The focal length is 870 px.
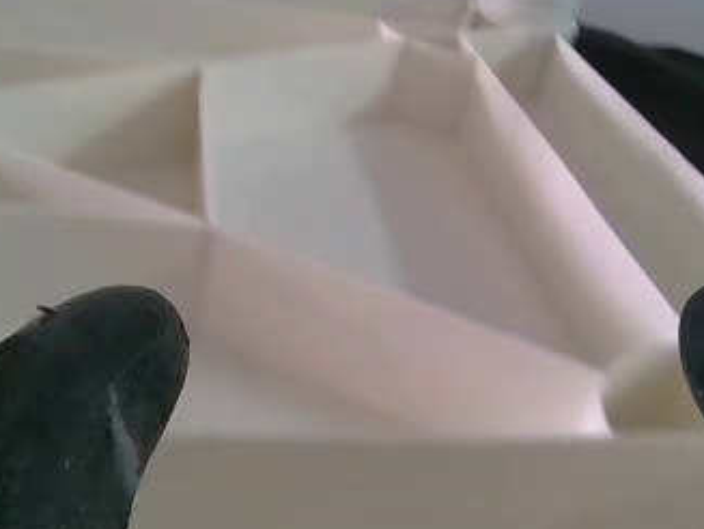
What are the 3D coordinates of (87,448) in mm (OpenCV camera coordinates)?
(-23, 16, 75)

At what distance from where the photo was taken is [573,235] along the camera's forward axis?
0.25m

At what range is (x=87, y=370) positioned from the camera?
78 millimetres

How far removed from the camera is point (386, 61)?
0.33 m

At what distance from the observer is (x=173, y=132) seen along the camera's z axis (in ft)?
0.90

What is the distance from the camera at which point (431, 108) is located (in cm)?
33.5

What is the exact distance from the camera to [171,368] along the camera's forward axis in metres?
0.10

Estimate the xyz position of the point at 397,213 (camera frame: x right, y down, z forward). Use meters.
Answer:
(0.014, -0.016, 0.276)

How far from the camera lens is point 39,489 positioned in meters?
0.07

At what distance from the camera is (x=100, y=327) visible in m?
0.09

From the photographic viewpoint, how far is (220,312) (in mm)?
210

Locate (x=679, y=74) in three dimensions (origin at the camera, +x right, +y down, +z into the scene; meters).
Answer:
(0.174, -0.101, 0.456)

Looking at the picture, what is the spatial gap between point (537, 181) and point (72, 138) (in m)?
0.14
